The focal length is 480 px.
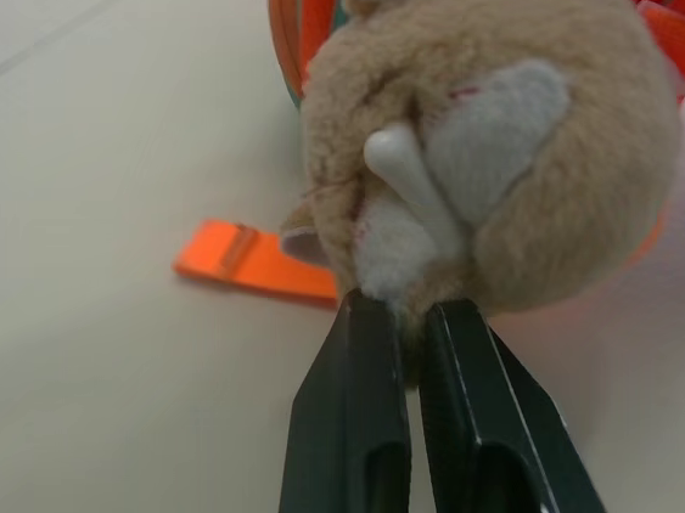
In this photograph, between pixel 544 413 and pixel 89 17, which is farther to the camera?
pixel 89 17

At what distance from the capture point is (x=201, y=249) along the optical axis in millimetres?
161

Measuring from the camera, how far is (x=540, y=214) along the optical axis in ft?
0.246

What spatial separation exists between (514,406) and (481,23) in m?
0.060

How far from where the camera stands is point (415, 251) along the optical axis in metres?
0.082

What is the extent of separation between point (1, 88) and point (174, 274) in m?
0.158

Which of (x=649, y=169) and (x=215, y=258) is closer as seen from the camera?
(x=649, y=169)

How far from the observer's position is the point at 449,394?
0.065 metres

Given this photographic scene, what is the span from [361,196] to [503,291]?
0.098ft

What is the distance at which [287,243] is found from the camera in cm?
11.7

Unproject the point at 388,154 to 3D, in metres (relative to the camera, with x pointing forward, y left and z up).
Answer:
(0.079, -0.008, 0.017)

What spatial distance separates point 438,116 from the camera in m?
0.077

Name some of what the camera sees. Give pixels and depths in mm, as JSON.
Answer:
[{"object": "orange strap", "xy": [253, 263], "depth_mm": 159}]

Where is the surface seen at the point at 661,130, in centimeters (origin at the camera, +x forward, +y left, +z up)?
(7.5, -5.1, 2.0)

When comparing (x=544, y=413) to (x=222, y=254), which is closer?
(x=544, y=413)

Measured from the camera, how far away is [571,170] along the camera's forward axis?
7.2 centimetres

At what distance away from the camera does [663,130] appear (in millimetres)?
75

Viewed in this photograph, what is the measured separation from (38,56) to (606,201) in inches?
11.26
